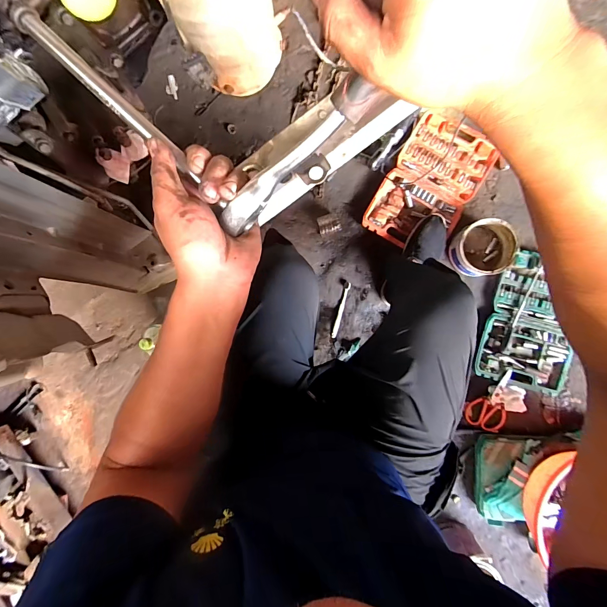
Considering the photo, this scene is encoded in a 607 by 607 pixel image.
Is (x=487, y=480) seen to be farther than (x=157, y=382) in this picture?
Yes

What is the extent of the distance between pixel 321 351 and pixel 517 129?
35.49 inches

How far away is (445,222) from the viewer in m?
0.938

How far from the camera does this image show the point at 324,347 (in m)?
1.043

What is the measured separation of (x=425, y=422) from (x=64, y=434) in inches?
48.39

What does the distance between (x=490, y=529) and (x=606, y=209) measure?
1.181m

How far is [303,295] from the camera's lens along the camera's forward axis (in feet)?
1.769

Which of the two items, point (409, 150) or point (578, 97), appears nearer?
point (578, 97)

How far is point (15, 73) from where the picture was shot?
304mm

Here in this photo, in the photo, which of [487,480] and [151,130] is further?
[487,480]

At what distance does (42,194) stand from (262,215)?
0.294 m

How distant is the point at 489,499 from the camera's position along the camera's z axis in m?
0.946

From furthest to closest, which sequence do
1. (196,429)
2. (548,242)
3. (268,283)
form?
(268,283) → (196,429) → (548,242)

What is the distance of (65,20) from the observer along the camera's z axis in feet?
1.375

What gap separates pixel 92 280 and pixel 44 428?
0.988m

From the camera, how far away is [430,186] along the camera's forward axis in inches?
37.94

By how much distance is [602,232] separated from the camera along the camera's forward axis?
0.191 meters

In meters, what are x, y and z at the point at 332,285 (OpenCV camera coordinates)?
(0.092, -0.058, 1.024)

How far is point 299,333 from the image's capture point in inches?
21.27

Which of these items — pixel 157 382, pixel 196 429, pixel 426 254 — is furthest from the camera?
pixel 426 254

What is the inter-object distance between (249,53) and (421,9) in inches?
14.68

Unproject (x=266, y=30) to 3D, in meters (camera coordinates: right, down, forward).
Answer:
(-0.048, -0.354, 0.425)

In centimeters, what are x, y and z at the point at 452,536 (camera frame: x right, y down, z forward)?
(44.2, 69.1, 94.7)
